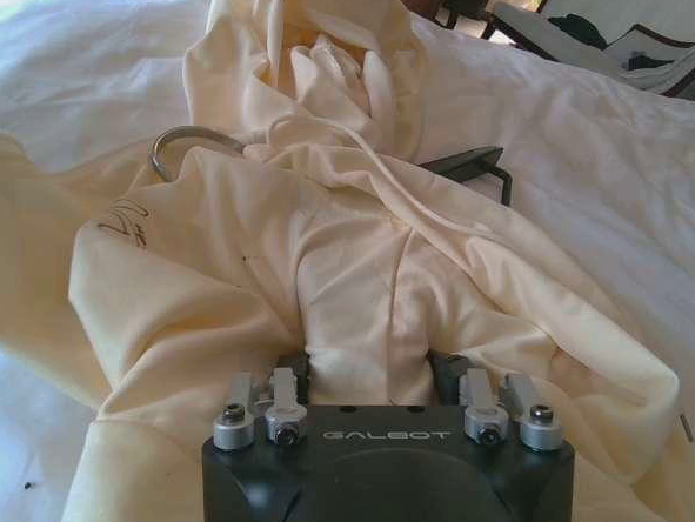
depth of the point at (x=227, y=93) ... 343 millimeters.
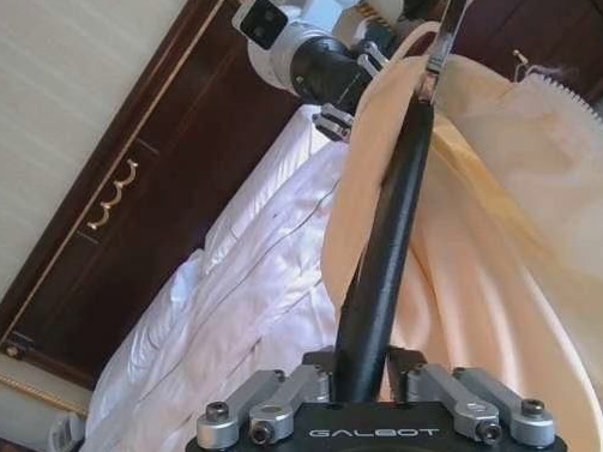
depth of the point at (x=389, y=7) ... 1758 millimeters.
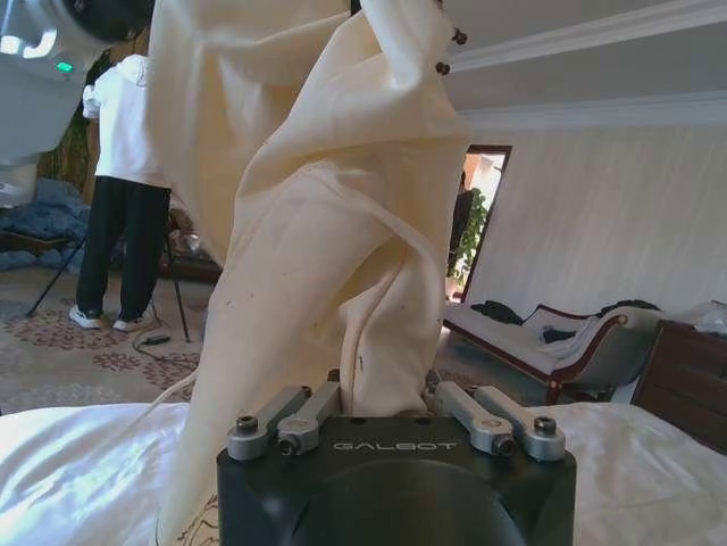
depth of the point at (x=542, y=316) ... 3946 millimeters.
